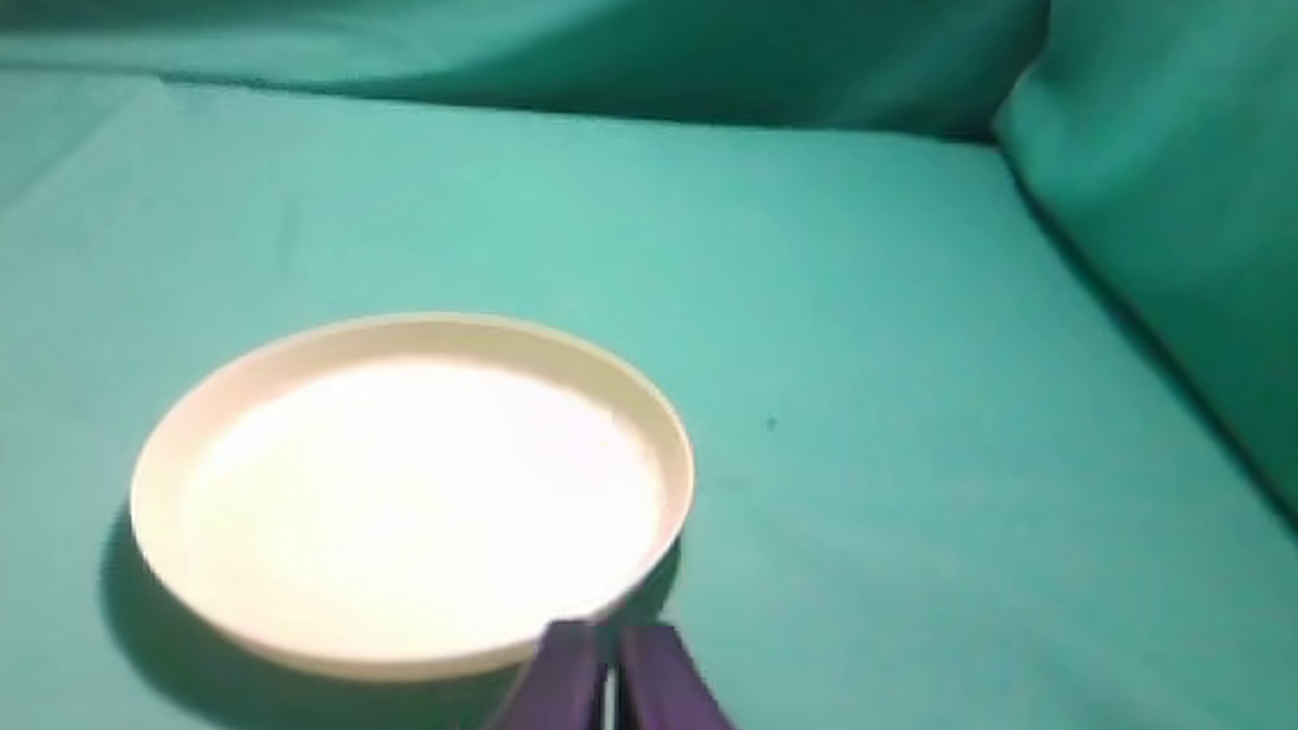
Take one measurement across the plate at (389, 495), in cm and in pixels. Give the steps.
Real size ≈ 18.1 cm
Edge pixels: (132, 497), (691, 497)
Apparent size = 691 − 132 = 559 px
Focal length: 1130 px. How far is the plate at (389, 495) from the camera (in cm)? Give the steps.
Depth = focal length × real size / apparent size = 1130 × 18.1 / 559 = 36.6 cm
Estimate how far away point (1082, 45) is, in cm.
60.7
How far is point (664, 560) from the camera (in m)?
0.378
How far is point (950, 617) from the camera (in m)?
0.364
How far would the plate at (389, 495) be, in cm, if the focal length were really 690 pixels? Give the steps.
Depth = focal length × real size / apparent size = 690 × 18.1 / 559 = 22.3 cm
